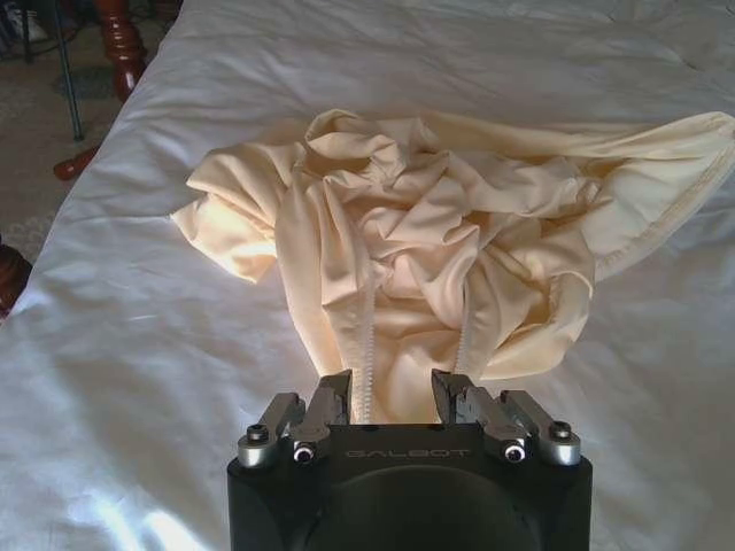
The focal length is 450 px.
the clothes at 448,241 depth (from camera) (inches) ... 15
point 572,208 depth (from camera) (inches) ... 18
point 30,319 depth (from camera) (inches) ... 13
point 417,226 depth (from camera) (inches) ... 15
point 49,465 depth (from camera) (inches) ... 10
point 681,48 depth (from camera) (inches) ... 38
